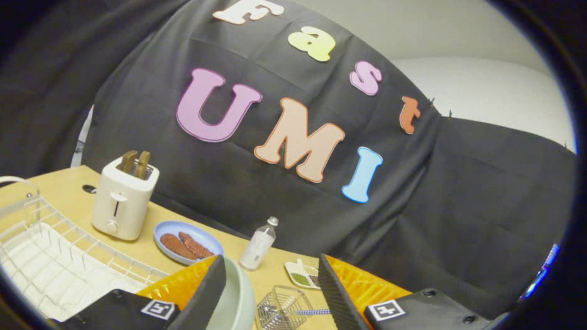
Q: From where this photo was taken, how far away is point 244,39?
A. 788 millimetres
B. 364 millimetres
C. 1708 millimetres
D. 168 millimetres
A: A
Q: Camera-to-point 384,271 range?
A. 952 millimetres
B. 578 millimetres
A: A
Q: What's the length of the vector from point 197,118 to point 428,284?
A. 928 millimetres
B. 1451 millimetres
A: B
